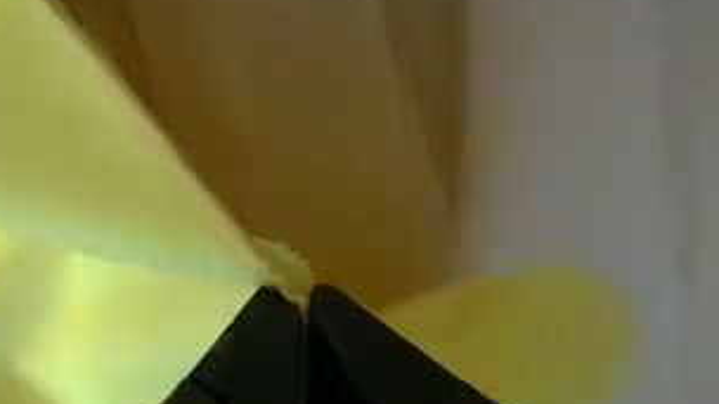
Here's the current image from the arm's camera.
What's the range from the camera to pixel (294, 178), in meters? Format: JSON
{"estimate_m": 0.273}
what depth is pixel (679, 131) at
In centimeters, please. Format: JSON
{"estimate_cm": 26.8}
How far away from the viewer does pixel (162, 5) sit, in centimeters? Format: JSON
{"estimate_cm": 25.4}
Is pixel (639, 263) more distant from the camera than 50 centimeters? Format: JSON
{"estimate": false}
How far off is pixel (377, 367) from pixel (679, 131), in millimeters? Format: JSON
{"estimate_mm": 218}
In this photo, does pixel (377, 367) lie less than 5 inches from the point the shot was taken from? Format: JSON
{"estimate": true}
